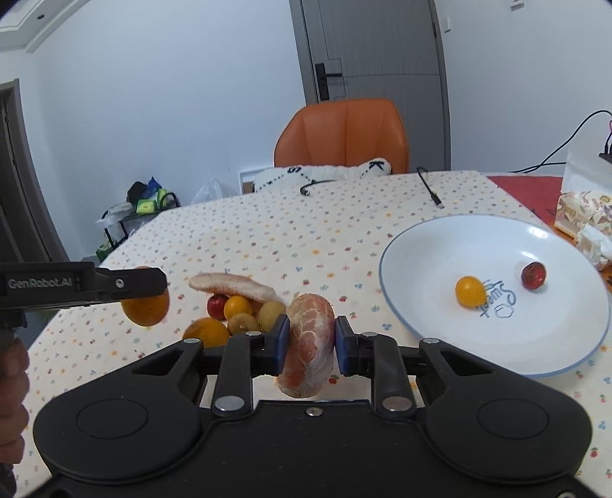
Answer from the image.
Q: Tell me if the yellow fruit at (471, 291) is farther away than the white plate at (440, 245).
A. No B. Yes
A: A. No
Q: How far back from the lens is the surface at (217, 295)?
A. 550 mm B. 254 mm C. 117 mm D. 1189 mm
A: B. 254 mm
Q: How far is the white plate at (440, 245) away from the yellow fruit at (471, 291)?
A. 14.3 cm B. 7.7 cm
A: B. 7.7 cm
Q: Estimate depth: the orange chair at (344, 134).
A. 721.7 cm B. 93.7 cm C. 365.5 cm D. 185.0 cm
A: B. 93.7 cm
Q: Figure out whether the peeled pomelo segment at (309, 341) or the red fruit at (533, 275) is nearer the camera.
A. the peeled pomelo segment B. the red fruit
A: A. the peeled pomelo segment
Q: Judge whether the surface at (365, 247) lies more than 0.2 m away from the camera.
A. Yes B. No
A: A. Yes
